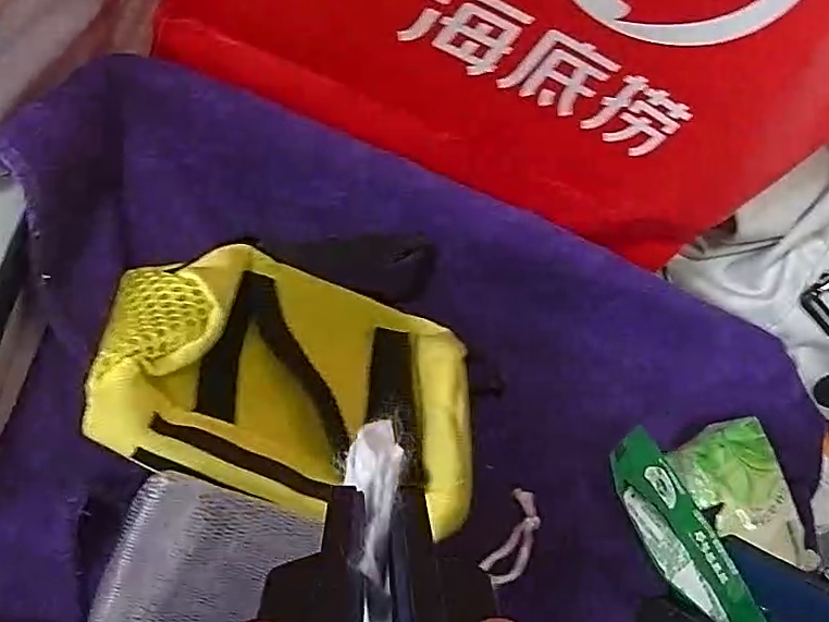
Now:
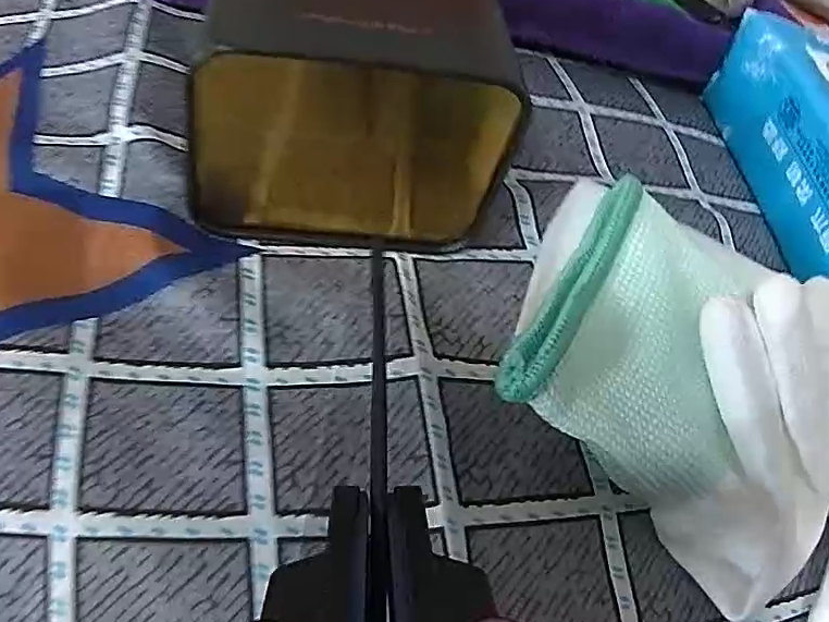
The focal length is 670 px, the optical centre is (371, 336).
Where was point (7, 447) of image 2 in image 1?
out of view
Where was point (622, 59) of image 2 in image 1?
out of view
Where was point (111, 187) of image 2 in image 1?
out of view
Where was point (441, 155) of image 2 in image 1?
out of view
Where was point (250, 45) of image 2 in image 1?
out of view
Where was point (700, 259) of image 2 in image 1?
out of view
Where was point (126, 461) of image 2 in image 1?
out of view
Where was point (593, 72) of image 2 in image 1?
out of view
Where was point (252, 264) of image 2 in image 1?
out of view
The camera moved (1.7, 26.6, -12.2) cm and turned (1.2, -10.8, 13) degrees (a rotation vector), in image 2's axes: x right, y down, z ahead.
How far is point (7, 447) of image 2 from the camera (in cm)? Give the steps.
In image 1: out of view, so can't triangulate
Depth by eye: about 13.2 cm
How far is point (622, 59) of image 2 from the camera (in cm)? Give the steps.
In image 1: out of view, so can't triangulate
Depth by eye: about 25.9 cm
